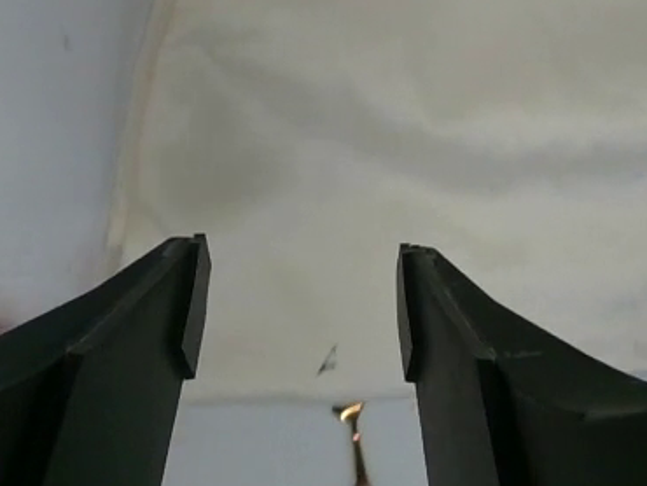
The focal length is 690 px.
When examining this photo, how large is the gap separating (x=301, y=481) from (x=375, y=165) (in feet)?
0.64

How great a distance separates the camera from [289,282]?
34.1cm

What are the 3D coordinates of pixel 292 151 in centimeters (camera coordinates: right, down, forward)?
(-1.4, -4.3, 31.5)

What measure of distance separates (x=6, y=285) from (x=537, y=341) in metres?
0.25

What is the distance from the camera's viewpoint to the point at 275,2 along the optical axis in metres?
0.28

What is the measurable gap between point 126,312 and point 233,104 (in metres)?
0.20

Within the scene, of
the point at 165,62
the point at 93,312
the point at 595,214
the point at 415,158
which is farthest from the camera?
the point at 595,214

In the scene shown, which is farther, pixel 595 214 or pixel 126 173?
pixel 595 214

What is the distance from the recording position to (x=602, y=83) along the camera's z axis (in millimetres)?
380

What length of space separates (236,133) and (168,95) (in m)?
0.04

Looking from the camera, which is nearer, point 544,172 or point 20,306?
point 20,306

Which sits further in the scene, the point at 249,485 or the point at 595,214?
the point at 595,214

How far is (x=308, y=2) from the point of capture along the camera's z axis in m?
0.29

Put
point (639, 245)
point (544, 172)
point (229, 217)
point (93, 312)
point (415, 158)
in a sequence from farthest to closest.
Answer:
point (639, 245)
point (544, 172)
point (415, 158)
point (229, 217)
point (93, 312)

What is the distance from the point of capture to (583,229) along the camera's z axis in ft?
1.38

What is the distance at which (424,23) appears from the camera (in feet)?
1.04

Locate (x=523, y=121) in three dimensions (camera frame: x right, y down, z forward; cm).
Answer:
(10.8, -6.6, 36.7)

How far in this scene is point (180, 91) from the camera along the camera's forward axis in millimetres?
283

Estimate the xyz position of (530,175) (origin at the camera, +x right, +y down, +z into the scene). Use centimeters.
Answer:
(11.7, -3.8, 38.4)

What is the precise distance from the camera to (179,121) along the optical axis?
287 millimetres

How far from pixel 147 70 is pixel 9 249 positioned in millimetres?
92

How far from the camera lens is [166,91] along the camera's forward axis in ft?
0.92

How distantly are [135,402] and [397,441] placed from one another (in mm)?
344
